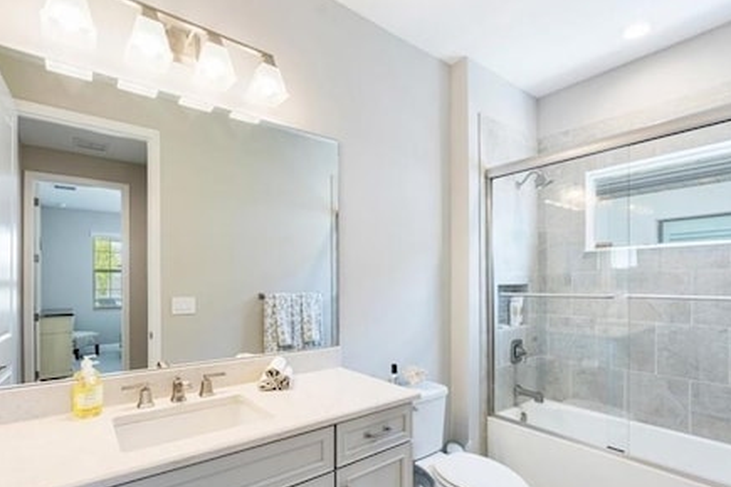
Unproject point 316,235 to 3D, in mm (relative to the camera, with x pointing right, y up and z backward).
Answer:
(-236, 24, -1898)

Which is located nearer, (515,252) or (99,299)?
(99,299)

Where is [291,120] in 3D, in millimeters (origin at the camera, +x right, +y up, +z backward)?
(-342, 546, -1875)

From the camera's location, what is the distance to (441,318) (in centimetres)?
245

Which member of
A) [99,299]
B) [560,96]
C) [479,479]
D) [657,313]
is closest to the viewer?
[99,299]

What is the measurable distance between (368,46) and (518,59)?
1.04m

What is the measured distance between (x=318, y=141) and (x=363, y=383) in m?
1.13

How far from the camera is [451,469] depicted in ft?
5.61

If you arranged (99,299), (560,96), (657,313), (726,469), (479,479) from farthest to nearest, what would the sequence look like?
(560,96) > (657,313) > (726,469) > (479,479) > (99,299)

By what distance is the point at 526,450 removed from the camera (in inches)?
92.5

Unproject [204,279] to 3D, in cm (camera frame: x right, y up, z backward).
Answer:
(-65, -15, -156)

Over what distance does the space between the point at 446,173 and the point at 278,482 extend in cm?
202

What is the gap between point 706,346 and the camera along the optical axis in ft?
7.82

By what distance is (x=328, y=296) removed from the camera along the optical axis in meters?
1.91

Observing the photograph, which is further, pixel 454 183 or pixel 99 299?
pixel 454 183

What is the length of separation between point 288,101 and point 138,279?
1008mm

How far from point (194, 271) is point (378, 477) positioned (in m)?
1.04

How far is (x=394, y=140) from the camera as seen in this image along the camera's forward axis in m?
2.29

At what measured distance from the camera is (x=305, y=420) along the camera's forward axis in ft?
3.78

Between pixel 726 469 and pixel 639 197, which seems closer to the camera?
pixel 726 469

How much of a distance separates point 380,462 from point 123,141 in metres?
1.46

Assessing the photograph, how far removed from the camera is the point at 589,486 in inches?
82.5

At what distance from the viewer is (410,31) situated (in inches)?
92.1
